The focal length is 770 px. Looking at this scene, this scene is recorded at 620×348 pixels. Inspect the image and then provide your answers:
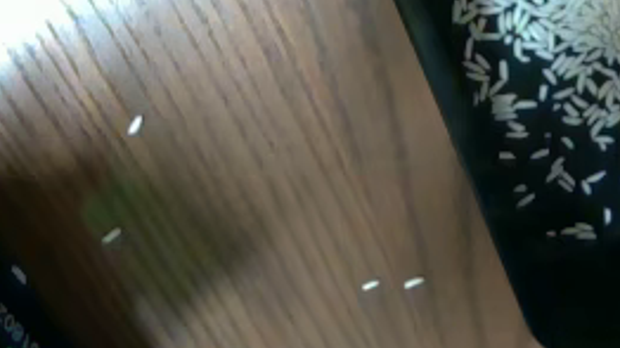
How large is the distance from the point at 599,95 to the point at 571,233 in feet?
0.165

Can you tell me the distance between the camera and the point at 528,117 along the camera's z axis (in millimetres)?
220

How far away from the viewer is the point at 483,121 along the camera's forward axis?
22.1cm

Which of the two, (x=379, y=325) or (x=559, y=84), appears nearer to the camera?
(x=559, y=84)

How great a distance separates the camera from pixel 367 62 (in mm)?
214

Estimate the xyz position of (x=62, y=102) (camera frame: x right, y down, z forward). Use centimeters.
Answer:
(-6.6, -2.0, 22.1)

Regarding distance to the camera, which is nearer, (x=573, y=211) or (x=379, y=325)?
(x=573, y=211)

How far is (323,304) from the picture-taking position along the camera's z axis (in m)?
0.261

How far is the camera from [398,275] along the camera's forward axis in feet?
0.837

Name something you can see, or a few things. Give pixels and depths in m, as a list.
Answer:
- wooden table [344,290]: 0.258 m

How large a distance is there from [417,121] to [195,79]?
64mm

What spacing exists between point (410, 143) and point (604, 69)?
2.38 inches

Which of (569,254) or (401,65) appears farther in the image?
(569,254)

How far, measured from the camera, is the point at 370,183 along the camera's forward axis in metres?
0.235

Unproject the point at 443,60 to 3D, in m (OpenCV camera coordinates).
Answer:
(0.037, -0.032, 0.210)

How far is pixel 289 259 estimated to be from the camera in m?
0.251

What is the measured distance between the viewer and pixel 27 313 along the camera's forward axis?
0.805ft

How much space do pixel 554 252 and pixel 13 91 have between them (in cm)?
16.8
